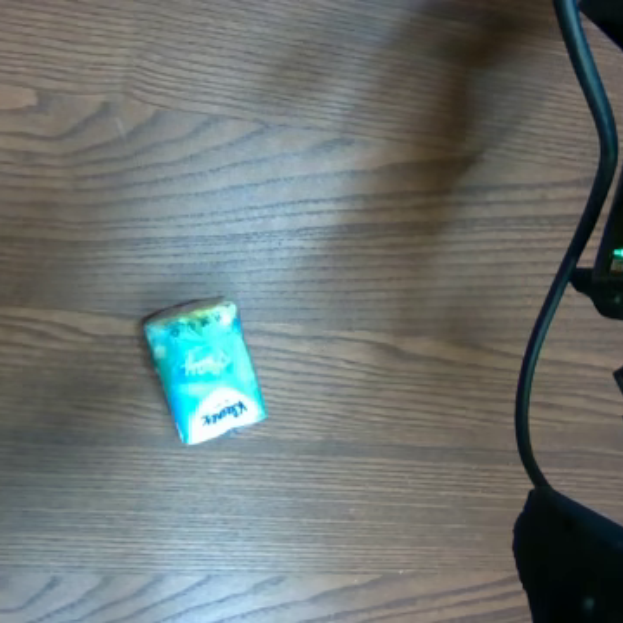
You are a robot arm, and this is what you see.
Question: Along the gripper's forward direction, how far do the fingertips have left to the teal packet? [cm] Leave out the unit.
Answer: 20.1

Question: Left or right: which way must the jaws travel to line up with the teal packet?
Answer: left

